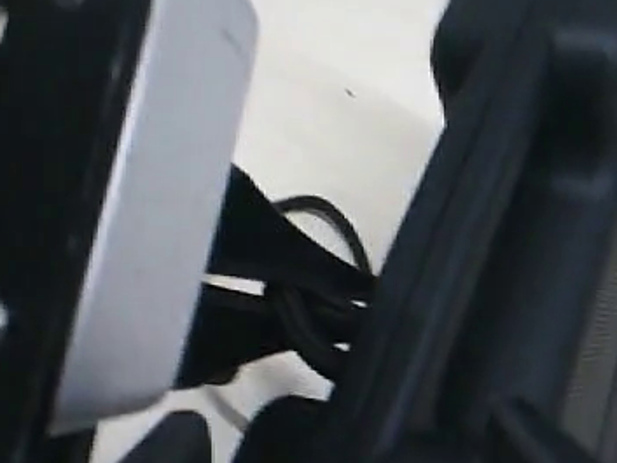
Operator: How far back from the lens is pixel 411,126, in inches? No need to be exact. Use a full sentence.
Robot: Pixel 411,126 appears at a camera distance of 20 in.
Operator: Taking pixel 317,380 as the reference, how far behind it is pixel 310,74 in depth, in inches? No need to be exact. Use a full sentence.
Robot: The difference in camera distance, pixel 310,74 minus pixel 317,380, is 4 in.
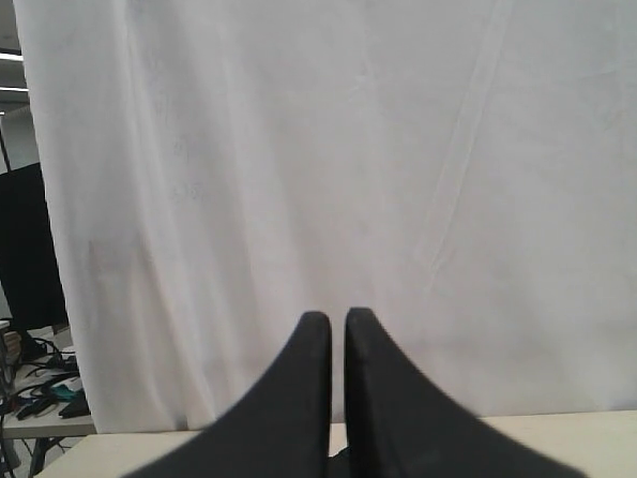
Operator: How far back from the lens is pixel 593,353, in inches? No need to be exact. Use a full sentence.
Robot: Pixel 593,353 appears at a camera distance of 28 in.
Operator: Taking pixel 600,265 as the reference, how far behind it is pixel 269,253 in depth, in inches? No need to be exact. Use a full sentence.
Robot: The difference in camera distance, pixel 269,253 minus pixel 600,265, is 6 in.
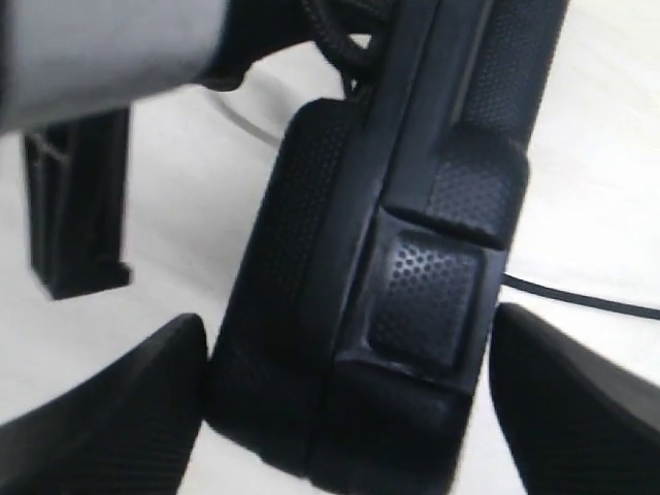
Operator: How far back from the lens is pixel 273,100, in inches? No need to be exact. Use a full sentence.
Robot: Pixel 273,100 appears at a camera distance of 13 in.
